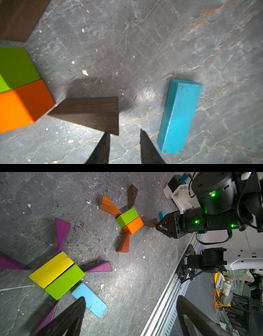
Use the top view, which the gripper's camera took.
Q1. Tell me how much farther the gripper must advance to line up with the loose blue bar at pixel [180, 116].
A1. approx. 1.7 cm

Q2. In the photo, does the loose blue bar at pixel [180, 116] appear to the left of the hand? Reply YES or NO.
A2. NO

